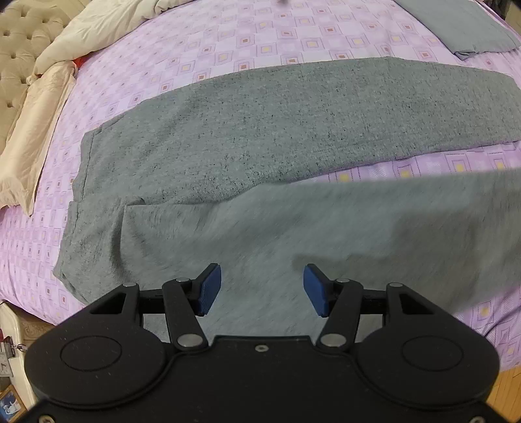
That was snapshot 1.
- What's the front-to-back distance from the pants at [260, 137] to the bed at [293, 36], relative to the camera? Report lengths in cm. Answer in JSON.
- {"answer_cm": 4.9}
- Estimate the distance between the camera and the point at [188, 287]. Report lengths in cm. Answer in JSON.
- {"answer_cm": 10.3}
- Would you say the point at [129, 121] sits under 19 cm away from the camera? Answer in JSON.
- {"answer": false}
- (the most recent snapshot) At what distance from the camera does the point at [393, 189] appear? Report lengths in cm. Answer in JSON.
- {"answer_cm": 22.2}
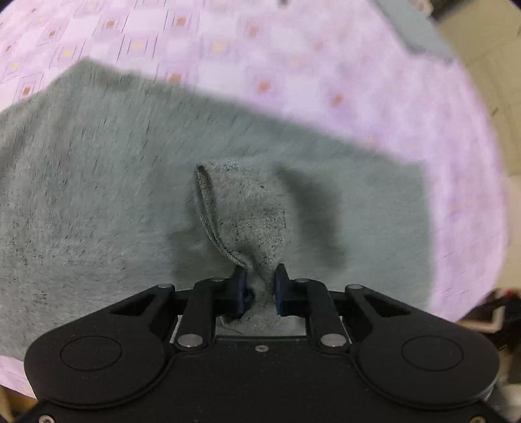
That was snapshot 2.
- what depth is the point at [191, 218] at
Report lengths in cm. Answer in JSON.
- {"answer_cm": 16.8}
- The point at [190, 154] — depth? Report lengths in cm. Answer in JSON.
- {"answer_cm": 16.6}
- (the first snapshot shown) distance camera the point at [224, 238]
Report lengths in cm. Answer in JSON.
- {"answer_cm": 24.9}
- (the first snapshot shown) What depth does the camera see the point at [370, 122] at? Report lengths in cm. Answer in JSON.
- {"answer_cm": 24.6}
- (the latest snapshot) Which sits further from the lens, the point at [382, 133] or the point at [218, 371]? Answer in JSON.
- {"answer": "point at [382, 133]"}
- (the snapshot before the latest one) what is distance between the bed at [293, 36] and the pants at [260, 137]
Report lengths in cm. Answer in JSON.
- {"answer_cm": 22.4}
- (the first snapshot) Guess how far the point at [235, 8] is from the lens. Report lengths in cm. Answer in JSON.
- {"answer_cm": 41.1}
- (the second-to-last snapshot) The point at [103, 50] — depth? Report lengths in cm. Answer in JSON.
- {"answer_cm": 60.3}
